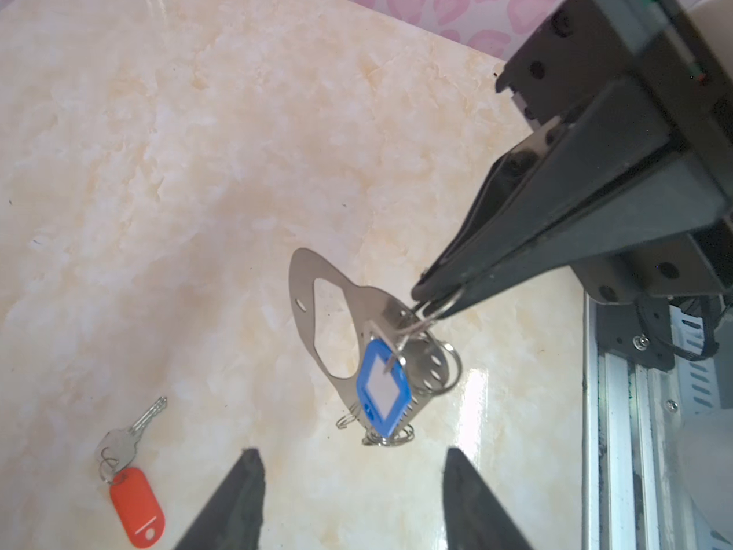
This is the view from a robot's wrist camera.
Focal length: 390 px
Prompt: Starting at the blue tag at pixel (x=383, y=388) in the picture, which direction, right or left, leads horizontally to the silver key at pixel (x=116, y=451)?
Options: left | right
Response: left

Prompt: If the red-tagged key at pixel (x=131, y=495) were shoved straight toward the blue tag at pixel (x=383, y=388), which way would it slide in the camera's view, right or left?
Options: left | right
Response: right

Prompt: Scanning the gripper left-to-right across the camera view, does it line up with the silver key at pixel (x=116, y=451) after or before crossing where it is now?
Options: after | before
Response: before

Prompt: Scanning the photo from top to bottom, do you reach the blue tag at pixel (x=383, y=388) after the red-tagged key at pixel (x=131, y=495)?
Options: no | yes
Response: no

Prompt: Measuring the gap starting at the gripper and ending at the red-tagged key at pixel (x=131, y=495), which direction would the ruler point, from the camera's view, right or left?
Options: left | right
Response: left

